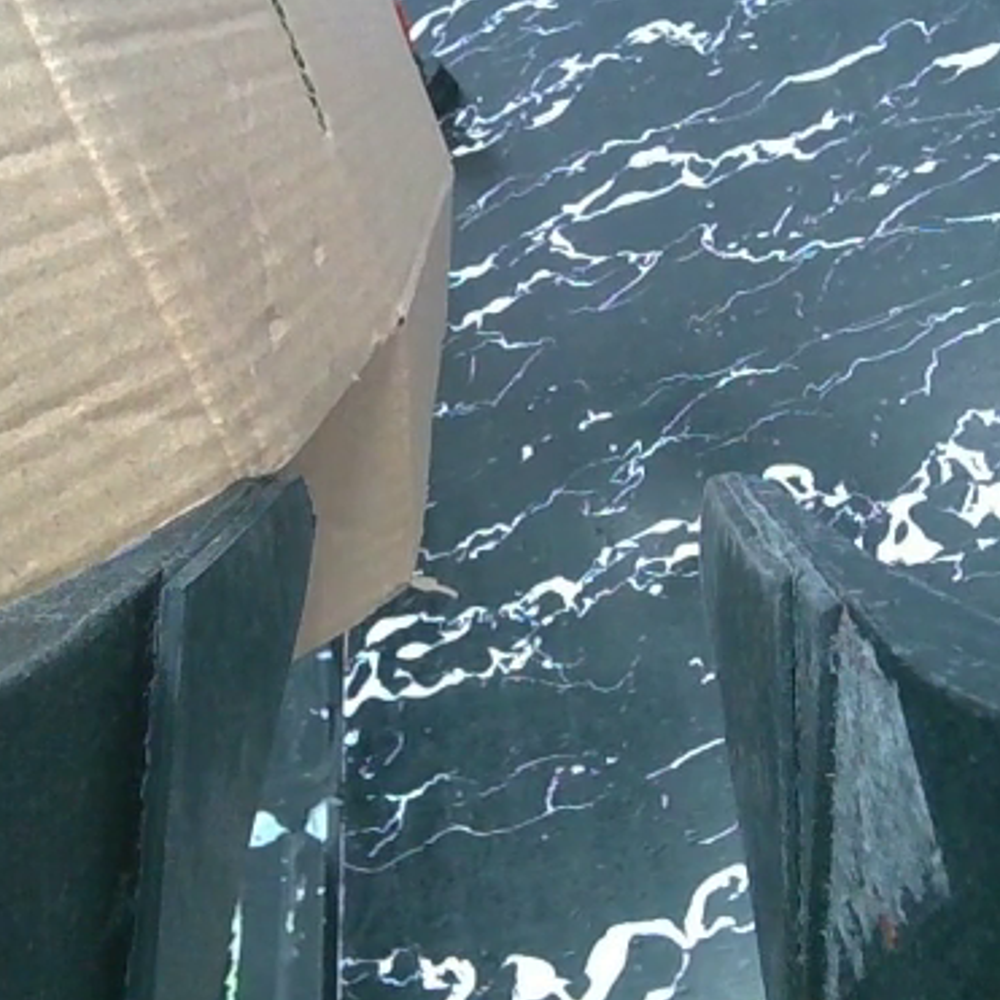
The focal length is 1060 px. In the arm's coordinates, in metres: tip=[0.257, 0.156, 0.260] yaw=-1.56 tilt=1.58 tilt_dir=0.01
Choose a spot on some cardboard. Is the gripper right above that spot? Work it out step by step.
Cardboard: pixel (71, 165)
Spot straight below the gripper: (861, 897)
Gap right in the image ≈ -0.024 m
Gap up in the image ≈ 0.014 m
Image right, in the arm's axes = (cos(yaw), sin(yaw)) = (cos(-1.56), sin(-1.56)) = (0.011, -1.000)
Image up, in the arm's axes = (-sin(yaw), cos(yaw)) = (1.000, 0.011)
Move = gap right · image right + gap up · image up = -0.024 · (0.011, -1.000) + 0.014 · (1.000, 0.011) = (0.014, 0.024) m
New position = tip + move = (0.257, 0.156) + (0.014, 0.024) = (0.271, 0.180) m
Length of the move = √(0.014² + 0.024²) = 0.028 m
Lined up (within 0.02 m)? 0.028 ≥ 0.02, so no
